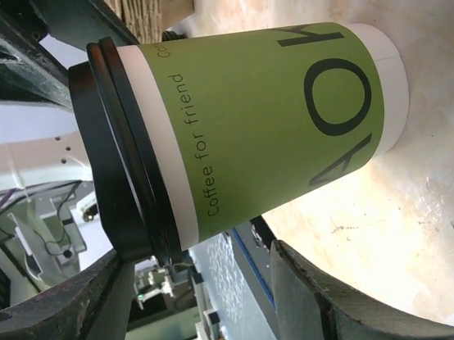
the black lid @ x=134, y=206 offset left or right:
0.020 m left.
